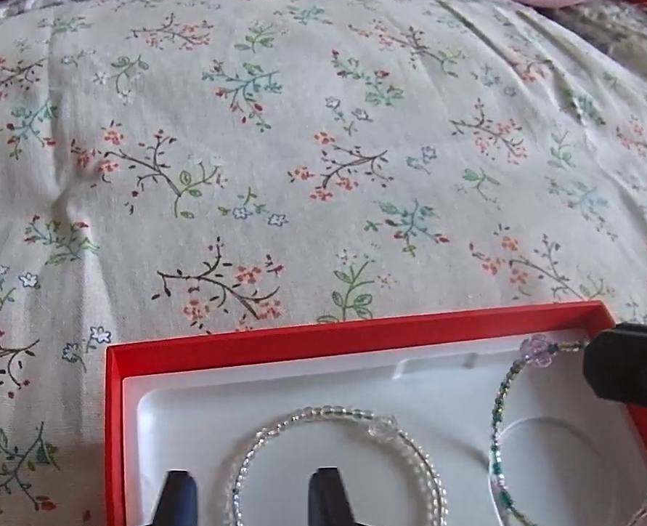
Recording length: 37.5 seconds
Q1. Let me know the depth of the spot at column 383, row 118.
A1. Around 325 mm.

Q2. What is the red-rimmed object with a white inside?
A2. An open box

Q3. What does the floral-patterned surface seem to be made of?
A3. It seems to be made of fabric.

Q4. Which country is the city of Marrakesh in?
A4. Morocco

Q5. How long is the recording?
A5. 37.5 seconds

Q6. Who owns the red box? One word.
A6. Unknown

